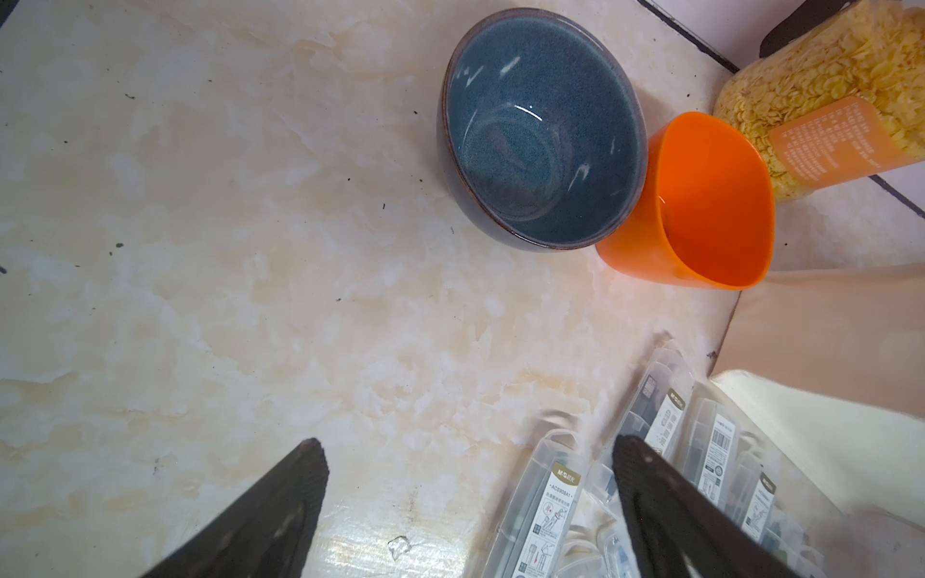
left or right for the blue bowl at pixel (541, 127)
right

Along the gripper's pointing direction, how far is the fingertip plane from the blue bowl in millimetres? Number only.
210

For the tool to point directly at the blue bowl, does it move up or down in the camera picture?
up

